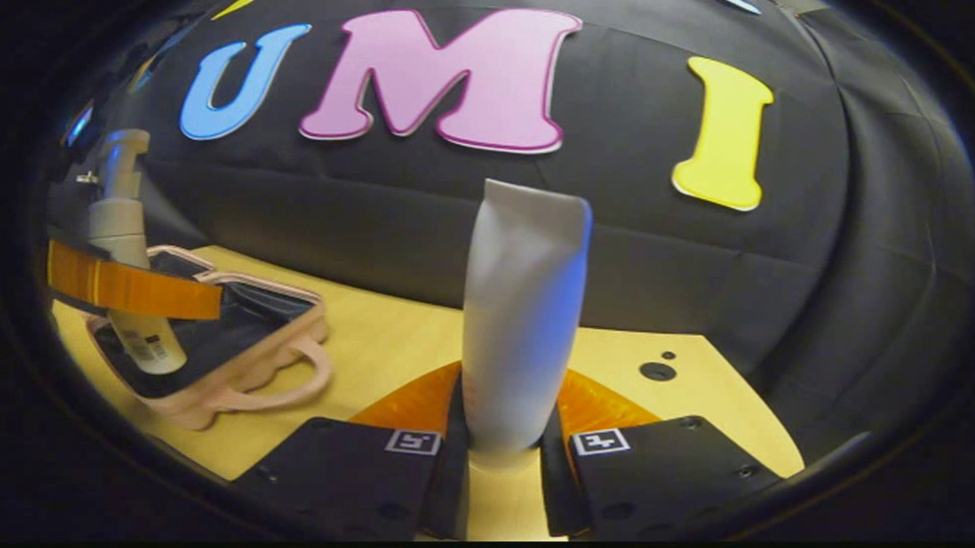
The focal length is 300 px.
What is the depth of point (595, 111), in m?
0.32
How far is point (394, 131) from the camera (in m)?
0.34
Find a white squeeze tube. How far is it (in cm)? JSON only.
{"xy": [529, 240], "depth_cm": 6.8}
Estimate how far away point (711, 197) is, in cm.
36.0
